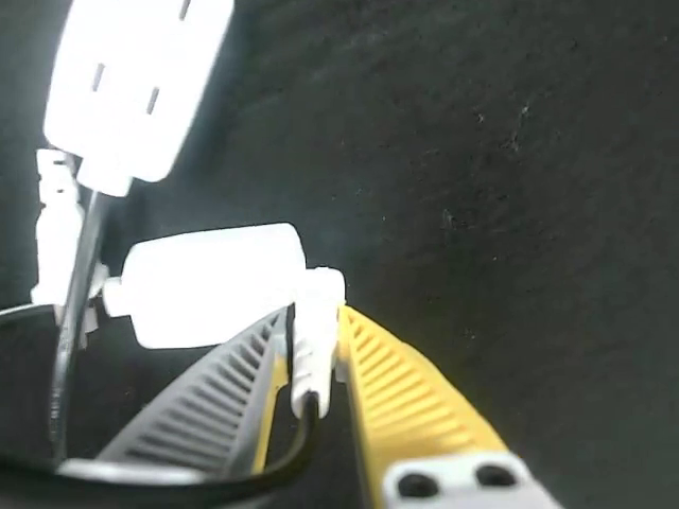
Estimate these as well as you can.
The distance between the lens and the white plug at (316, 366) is 113 mm.
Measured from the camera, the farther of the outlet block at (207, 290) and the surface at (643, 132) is the surface at (643, 132).
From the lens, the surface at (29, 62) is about 123 mm away.
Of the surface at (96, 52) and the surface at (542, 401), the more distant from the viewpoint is the surface at (542, 401).
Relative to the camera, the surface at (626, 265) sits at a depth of 192 mm.
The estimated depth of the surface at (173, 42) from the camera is 108 mm.
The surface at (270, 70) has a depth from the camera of 136 mm.
